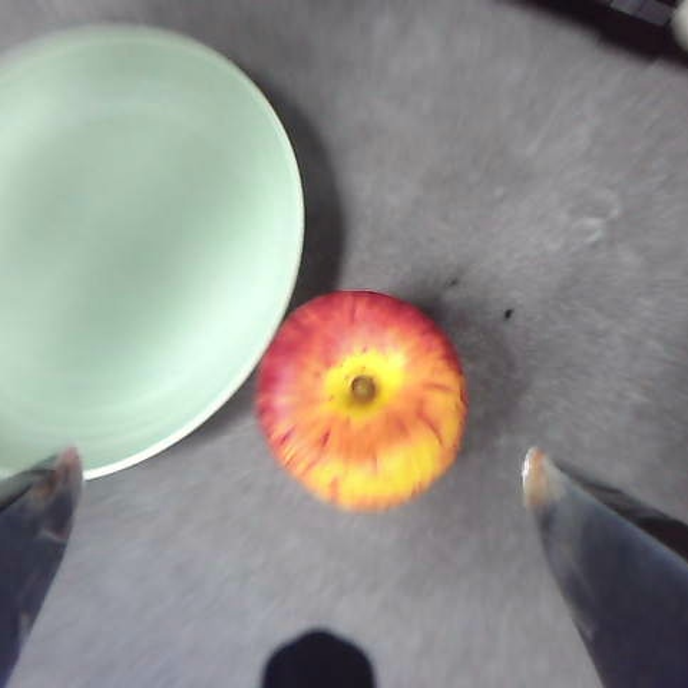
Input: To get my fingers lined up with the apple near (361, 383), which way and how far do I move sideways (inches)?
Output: right by 0.7 inches
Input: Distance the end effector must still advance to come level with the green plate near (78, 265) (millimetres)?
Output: about 175 millimetres
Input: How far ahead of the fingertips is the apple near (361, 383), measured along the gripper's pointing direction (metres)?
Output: about 0.063 metres
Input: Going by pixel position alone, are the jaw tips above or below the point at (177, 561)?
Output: above
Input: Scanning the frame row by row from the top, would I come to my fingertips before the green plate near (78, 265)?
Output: no
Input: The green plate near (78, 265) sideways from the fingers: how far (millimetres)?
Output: left by 105 millimetres
